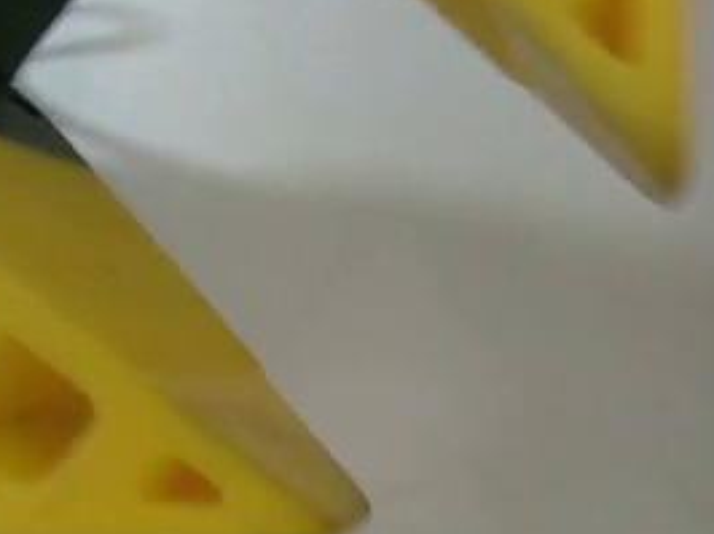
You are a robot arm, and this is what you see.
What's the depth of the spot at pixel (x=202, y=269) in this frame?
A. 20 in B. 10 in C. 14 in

C. 14 in

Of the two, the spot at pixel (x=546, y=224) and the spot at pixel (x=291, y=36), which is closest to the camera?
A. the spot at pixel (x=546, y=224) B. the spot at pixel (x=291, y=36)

A. the spot at pixel (x=546, y=224)

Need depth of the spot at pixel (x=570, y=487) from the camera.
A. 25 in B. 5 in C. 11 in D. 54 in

C. 11 in

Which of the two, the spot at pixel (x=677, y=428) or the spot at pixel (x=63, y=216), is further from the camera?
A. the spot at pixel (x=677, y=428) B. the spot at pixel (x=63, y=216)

A. the spot at pixel (x=677, y=428)

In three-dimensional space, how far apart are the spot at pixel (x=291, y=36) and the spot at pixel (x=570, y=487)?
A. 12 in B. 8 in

B. 8 in

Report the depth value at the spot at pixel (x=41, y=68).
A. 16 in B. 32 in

A. 16 in

